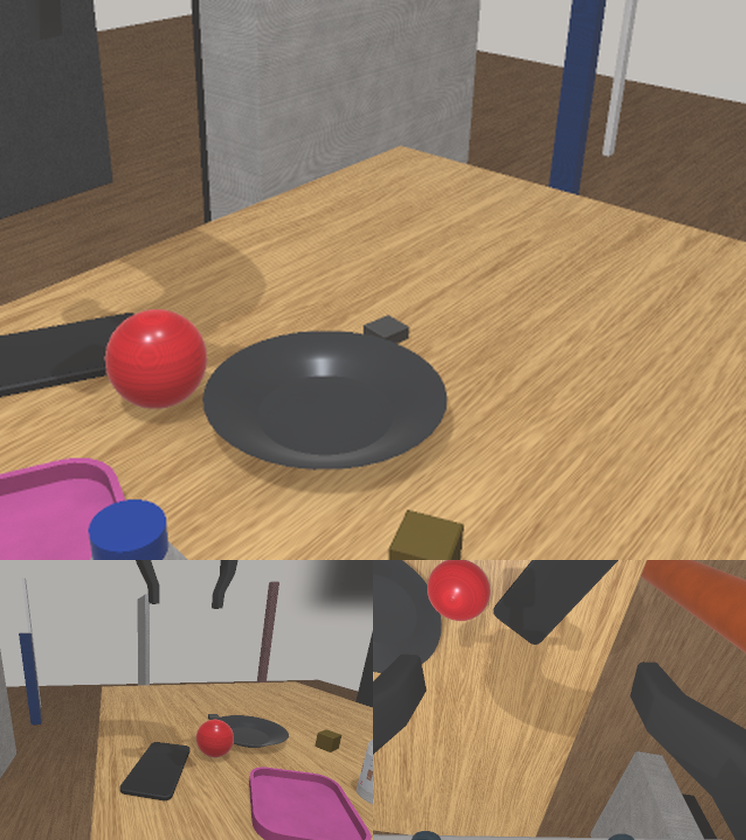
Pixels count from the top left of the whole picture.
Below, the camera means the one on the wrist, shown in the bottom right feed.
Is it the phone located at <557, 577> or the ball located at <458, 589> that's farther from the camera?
The phone, by depth.

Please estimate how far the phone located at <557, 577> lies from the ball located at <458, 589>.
roughly 117 mm

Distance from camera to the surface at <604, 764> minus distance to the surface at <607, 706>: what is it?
The surface at <604, 764> is 286 mm farther back.

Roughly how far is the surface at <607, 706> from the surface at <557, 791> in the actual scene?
Around 761 mm, point to point.

